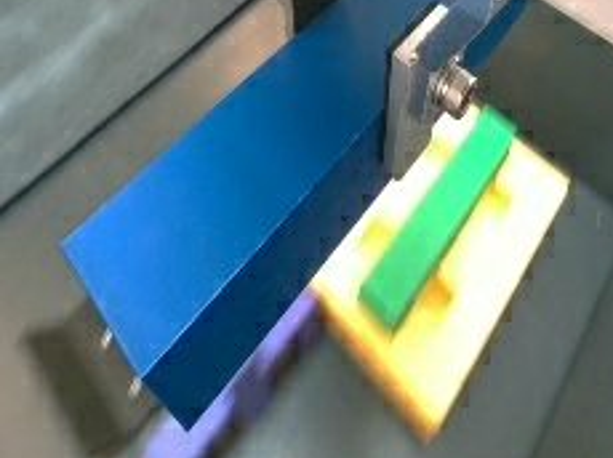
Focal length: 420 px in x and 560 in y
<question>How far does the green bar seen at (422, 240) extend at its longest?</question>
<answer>roughly 204 millimetres</answer>
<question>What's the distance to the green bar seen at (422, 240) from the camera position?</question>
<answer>roughly 360 millimetres</answer>
